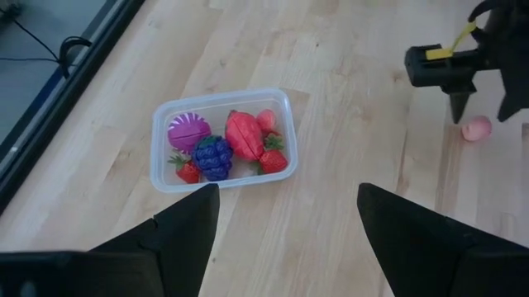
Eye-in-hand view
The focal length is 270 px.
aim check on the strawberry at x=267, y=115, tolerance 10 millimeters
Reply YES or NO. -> NO
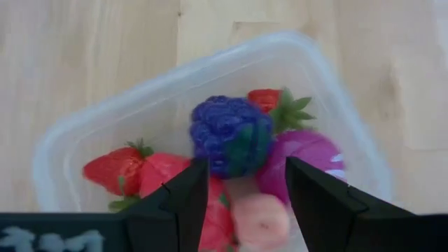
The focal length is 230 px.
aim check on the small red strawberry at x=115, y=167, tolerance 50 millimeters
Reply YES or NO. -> NO
